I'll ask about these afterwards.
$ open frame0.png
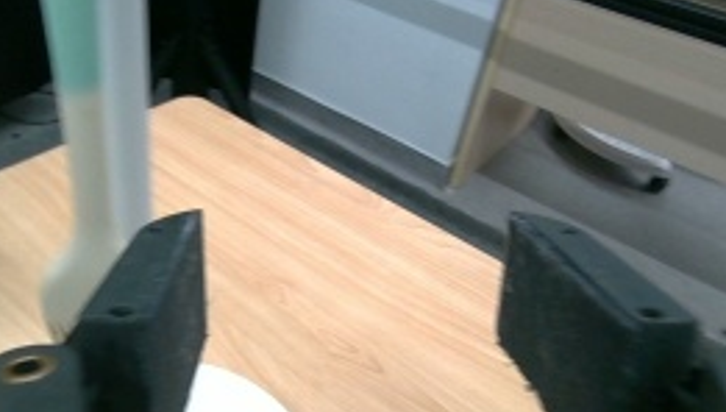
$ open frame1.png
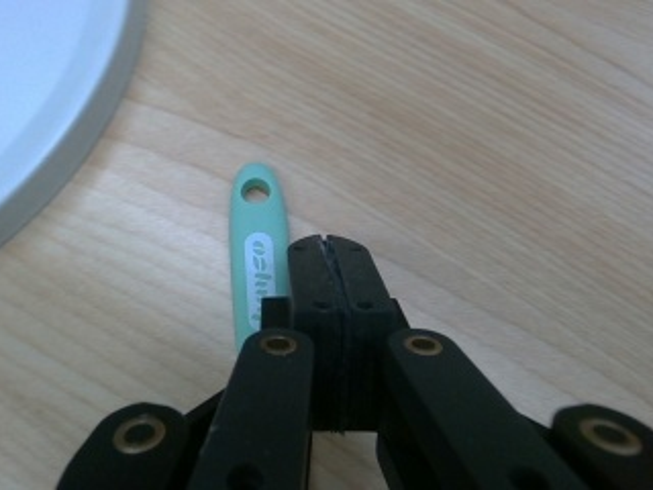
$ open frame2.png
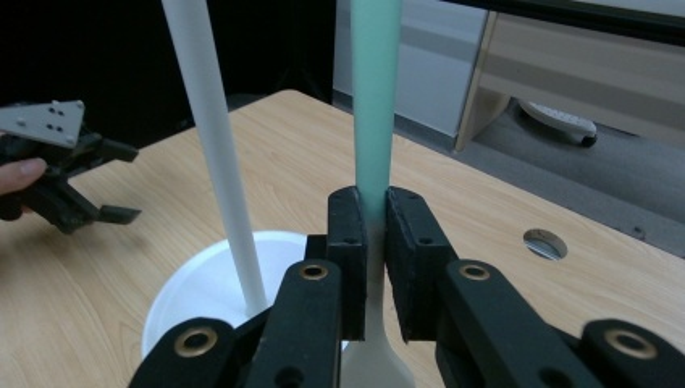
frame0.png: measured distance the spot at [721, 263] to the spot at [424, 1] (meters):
1.04
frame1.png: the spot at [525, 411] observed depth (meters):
0.11
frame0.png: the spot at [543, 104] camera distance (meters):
1.52
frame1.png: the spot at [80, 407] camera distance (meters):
0.10
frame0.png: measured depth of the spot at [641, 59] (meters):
1.35
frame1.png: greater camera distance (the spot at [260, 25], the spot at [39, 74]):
spot at [260, 25]
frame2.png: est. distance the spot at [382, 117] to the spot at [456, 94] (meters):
1.58
